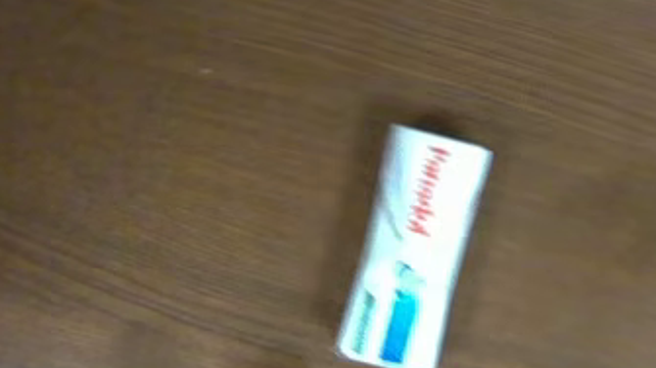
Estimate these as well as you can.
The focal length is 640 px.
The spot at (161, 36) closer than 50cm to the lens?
yes
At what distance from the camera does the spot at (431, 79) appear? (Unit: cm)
36.8
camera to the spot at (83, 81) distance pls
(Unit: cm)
39.1
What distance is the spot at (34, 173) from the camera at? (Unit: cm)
38.4
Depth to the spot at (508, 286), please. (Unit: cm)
34.0
